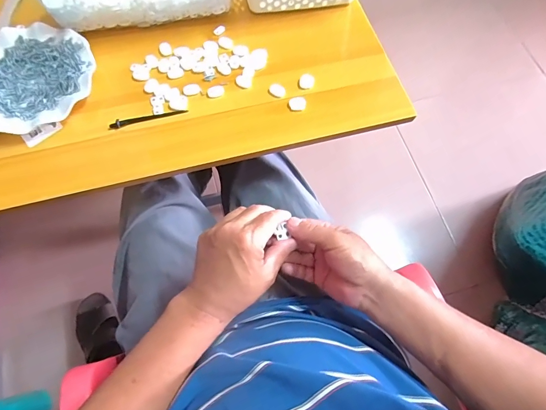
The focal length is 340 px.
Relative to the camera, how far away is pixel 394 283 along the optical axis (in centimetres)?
34.2

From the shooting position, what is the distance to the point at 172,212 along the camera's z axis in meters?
0.506

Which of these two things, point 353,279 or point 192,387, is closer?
point 192,387

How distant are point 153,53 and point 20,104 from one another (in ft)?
0.642

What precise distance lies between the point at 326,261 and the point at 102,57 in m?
0.442

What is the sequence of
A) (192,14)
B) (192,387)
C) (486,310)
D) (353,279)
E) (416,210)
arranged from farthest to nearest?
1. (416,210)
2. (486,310)
3. (192,14)
4. (353,279)
5. (192,387)

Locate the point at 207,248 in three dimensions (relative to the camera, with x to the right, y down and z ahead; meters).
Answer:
(-0.066, 0.044, 0.343)

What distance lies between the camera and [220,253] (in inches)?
13.00

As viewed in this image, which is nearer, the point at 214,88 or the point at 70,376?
the point at 70,376

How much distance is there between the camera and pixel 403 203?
3.534 ft

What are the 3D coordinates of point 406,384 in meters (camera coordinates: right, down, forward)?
(0.121, 0.163, 0.307)

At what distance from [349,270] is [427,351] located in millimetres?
108

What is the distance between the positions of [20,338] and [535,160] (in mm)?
1609

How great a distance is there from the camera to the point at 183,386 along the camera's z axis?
0.311 metres

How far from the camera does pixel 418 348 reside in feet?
1.114

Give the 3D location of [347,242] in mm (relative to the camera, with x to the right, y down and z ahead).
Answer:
(79, 40, 359)

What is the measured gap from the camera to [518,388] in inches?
11.96

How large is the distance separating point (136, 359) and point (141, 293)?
143 millimetres

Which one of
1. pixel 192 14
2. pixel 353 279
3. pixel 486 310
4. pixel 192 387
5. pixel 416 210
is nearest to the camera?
pixel 192 387

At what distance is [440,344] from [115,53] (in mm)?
569

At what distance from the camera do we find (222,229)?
0.338 metres

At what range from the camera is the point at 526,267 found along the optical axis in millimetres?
801
